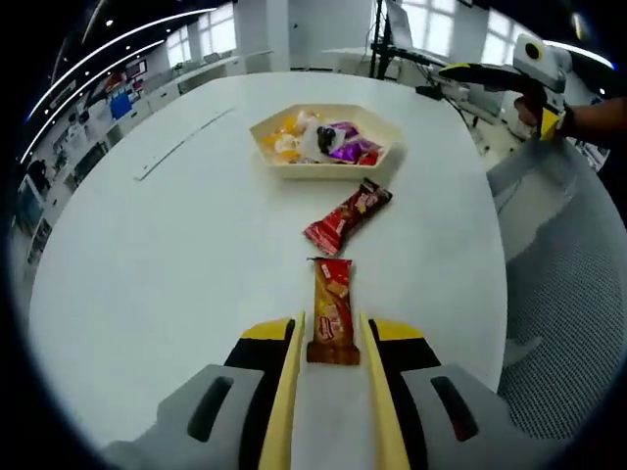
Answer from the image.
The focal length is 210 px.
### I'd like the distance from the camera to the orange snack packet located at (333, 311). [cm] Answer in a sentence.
The camera is separated from the orange snack packet located at (333, 311) by 13.8cm.

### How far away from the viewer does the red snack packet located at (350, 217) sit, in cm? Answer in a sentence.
Seen from the camera, the red snack packet located at (350, 217) lies at a depth of 19.0cm.

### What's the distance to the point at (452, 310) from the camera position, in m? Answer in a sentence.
Along the camera's viewing axis, the point at (452, 310) is 0.149m out.

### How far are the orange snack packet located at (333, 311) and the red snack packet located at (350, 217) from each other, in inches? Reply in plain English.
Straight-line distance, the orange snack packet located at (333, 311) to the red snack packet located at (350, 217): 3.5in.

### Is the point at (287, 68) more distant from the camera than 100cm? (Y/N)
Y

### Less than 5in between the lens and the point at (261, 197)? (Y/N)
N

